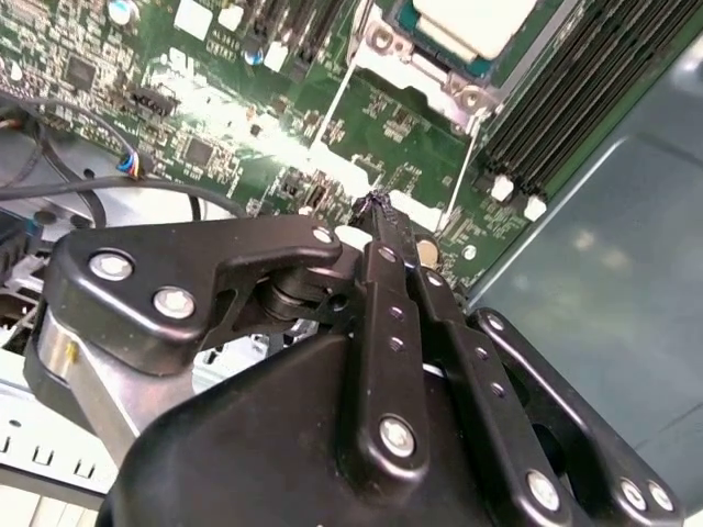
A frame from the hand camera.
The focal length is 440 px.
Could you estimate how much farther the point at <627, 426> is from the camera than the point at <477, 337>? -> 32 mm.
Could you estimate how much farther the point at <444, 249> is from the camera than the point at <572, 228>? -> 36 mm.
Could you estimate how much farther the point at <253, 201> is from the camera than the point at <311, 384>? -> 147 mm.
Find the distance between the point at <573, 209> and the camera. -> 207 mm.
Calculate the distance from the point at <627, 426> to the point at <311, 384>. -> 118 mm.
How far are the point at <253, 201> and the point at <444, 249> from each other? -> 105 mm.
